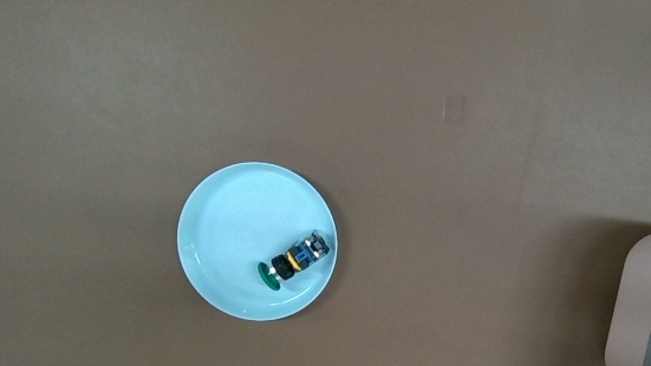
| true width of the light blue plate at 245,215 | 0.185 metres |
